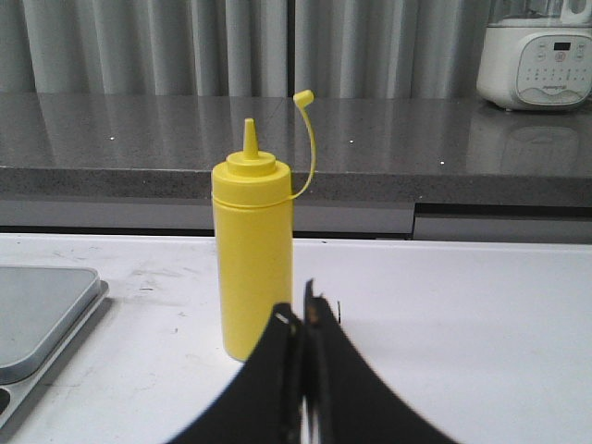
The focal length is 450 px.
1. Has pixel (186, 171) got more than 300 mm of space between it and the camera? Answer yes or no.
yes
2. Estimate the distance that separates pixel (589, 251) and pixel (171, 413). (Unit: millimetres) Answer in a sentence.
Going straight from pixel (589, 251) to pixel (171, 413) covers 530 mm.
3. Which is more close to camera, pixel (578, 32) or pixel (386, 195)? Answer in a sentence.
Between pixel (578, 32) and pixel (386, 195), the one more in the foreground is pixel (386, 195).
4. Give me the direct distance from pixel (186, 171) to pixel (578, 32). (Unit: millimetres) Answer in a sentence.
The distance from pixel (186, 171) to pixel (578, 32) is 732 mm.
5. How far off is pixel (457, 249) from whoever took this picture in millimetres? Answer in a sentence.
Seen from the camera, pixel (457, 249) lies at a depth of 585 mm.
